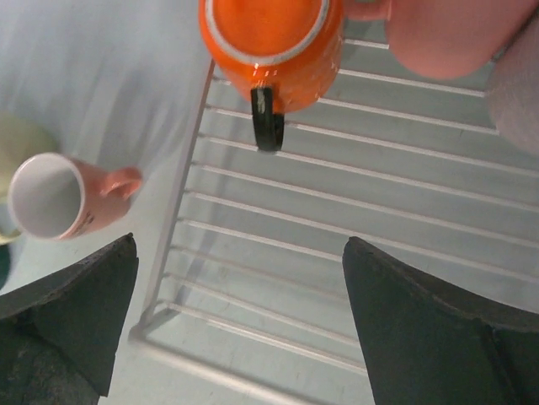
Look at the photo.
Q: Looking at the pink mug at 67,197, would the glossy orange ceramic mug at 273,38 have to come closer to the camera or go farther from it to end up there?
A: farther
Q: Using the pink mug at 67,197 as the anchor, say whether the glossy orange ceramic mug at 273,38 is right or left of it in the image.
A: right
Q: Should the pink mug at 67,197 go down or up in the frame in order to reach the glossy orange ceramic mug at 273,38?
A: up
